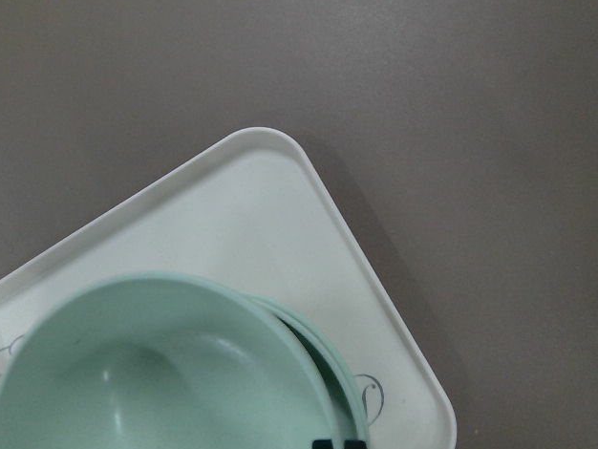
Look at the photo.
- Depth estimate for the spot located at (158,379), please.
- around 0.222 m
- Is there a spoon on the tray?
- No, none is visible.
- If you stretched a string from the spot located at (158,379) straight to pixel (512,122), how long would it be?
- around 0.235 m
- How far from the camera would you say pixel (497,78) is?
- around 0.251 m
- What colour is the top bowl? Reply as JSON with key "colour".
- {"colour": "pale green"}
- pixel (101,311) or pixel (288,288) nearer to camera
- pixel (101,311)
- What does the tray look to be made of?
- The tray looks like it is made of smooth plastic.
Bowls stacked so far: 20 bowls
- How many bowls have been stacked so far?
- 20 bowls have been stacked so far.
